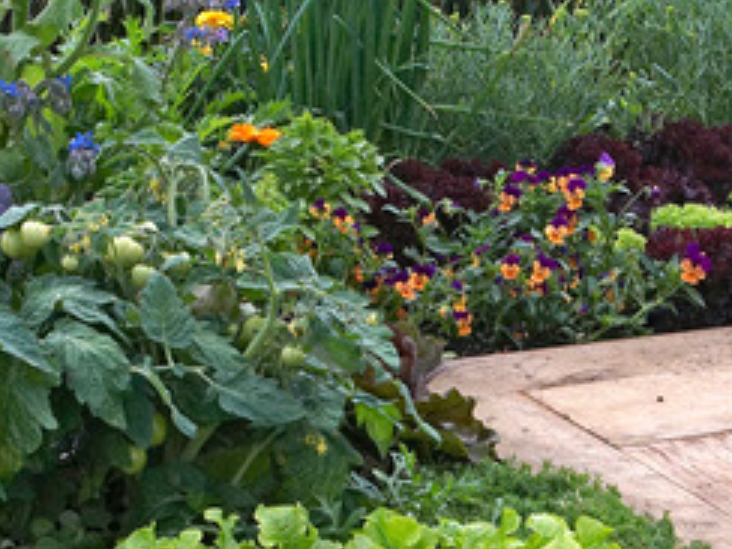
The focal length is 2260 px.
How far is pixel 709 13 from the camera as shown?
18.1ft

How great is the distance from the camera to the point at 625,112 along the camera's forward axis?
5196 mm

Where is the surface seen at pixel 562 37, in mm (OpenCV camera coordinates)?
(460, -555, 5387)

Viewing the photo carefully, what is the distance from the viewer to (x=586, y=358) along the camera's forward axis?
4120 millimetres

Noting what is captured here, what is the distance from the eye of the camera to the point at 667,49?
5589 mm

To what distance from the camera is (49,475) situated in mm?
2963

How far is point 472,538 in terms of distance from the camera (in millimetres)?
2803

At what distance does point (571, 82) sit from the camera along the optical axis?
16.7 ft

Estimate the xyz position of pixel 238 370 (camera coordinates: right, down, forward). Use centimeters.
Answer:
(-16, 12, 288)

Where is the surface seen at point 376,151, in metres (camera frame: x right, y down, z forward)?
(0.02, -0.24, 4.44)

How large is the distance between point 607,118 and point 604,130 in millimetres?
39

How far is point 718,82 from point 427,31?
3.19ft

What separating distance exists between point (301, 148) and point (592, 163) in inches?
32.9

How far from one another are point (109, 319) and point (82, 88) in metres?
0.88

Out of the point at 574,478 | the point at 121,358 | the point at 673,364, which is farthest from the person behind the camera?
the point at 673,364

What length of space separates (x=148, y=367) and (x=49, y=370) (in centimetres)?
15

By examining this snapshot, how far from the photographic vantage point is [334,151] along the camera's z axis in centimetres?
421

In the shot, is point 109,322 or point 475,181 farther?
point 475,181

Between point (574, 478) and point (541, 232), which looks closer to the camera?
point (574, 478)

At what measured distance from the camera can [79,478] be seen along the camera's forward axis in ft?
9.73

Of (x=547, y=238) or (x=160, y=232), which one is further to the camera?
(x=547, y=238)

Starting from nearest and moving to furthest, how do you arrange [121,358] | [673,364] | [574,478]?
[121,358], [574,478], [673,364]

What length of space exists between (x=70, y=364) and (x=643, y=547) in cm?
87
